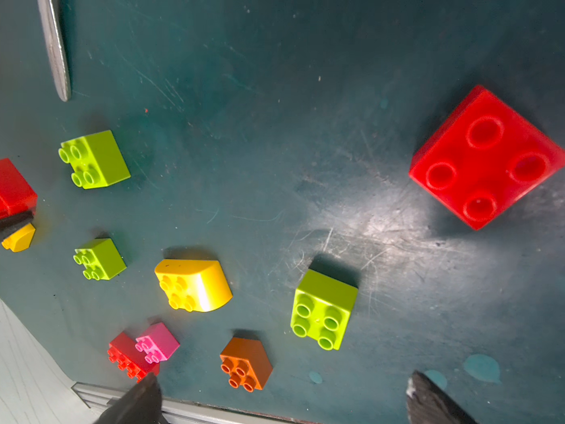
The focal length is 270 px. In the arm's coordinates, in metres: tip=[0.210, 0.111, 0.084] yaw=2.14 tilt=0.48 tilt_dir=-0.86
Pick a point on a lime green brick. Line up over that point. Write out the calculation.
Lime green brick: at (326, 298)
Going straight down, the gripper lands at: (340, 270)
Gap right in the picture: about -0.002 m
Gap up in the picture: about -0.008 m
Picture right, in the arm's axes = (cos(yaw), sin(yaw)) = (cos(2.14), sin(2.14)) = (-0.539, 0.842)
Picture up, in the arm's axes = (-sin(yaw), cos(yaw)) = (-0.842, -0.539)
Move = gap right * picture right + gap up * picture up = -0.002 * (-0.539, 0.842) + (-0.008) * (-0.842, -0.539) = (0.008, 0.003) m
Target = tip + move = (0.210, 0.111) + (0.008, 0.003) = (0.218, 0.114) m
Distance to move = sqrt(0.008^2 + 0.003^2) = 0.009 m
Lined up already (within 0.02 m)? 0.009 < 0.02, so yes
